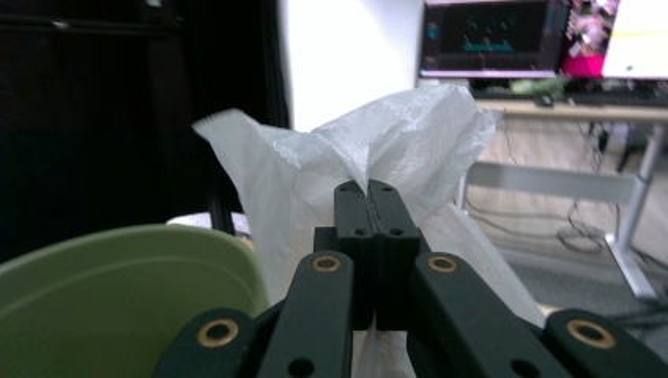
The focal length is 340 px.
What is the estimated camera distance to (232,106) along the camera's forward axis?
1549mm

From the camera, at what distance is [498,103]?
1.421m

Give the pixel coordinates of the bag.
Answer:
[371,155]

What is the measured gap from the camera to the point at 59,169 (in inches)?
44.25

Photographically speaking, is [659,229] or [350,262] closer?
[350,262]

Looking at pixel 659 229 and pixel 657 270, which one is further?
pixel 659 229

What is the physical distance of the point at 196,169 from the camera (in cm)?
167.0

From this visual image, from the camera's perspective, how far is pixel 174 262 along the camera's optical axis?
303mm

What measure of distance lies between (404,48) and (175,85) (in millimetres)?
1038

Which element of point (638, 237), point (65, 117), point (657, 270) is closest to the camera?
point (65, 117)

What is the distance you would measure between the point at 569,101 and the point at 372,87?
0.829m

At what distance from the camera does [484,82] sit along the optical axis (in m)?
1.597

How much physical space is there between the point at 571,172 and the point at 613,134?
6.168ft

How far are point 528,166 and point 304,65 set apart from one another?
1.221 meters

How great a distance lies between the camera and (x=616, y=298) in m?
1.377

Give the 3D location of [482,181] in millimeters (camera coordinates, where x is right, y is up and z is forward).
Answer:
(787, 35, 1797)

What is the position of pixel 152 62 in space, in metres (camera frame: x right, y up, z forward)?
(-0.719, 0.502, 1.351)

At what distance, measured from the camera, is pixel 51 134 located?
108.5cm
